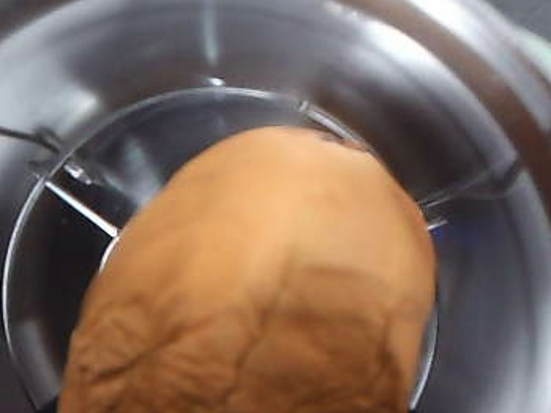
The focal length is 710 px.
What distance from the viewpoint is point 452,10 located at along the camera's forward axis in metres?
0.12

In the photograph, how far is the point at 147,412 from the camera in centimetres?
8.4

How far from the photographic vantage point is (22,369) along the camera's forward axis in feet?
0.55

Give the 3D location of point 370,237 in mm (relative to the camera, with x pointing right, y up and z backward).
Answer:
(12, -4, -91)

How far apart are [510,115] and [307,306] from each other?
0.168 ft

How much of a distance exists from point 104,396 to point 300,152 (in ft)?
0.13

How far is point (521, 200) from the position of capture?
0.395ft

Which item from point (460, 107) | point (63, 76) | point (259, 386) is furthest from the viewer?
point (63, 76)

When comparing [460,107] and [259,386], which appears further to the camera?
[460,107]

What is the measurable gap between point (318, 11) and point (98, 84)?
4.9 cm

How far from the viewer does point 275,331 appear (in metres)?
0.09

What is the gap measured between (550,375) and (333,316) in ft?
0.18

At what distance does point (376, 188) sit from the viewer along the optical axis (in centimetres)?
9.4

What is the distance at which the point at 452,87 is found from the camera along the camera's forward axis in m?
0.12

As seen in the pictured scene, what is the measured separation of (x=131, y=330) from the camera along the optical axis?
0.09 metres

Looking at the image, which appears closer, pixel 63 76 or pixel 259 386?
pixel 259 386

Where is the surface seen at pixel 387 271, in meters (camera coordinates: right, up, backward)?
(0.014, -0.008, -0.091)

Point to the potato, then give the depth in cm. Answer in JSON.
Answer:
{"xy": [248, 382], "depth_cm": 8.4}
